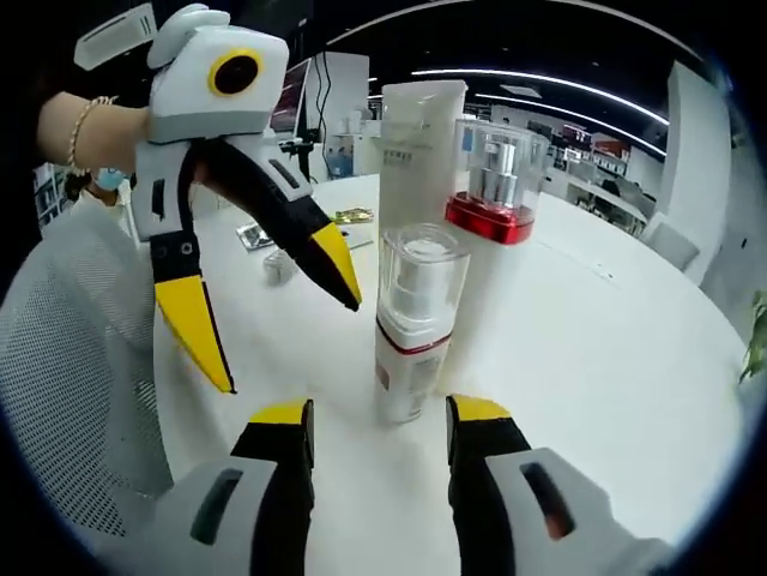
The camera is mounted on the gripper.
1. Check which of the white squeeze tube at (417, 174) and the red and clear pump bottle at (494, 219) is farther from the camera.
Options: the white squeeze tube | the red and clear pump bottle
the white squeeze tube
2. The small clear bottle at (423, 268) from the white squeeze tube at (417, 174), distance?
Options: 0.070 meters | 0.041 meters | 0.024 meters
0.070 meters
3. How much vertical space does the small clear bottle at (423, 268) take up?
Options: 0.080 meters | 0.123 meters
0.123 meters
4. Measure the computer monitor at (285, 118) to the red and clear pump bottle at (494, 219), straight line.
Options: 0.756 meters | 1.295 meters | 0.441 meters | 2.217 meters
0.756 meters
